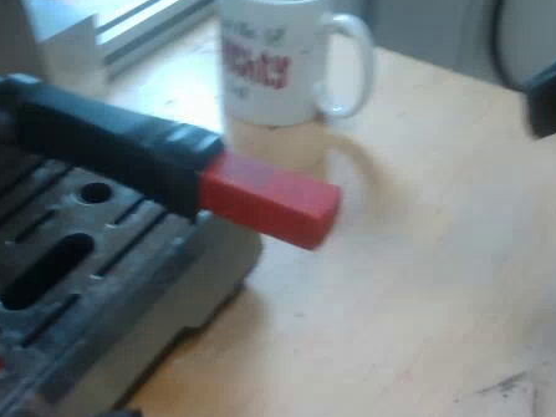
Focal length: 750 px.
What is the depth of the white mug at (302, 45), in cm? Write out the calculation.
True size ≈ 10.5 cm
Edge pixels: (222, 45), (372, 45)
Apparent size = 372 − 222 = 150 px
Distance from the camera = focal length × true size ÷ apparent size = 750 × 10.5 ÷ 150 = 52.5 cm
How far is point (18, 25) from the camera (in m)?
0.39
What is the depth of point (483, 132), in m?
0.59
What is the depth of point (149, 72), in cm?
58.8
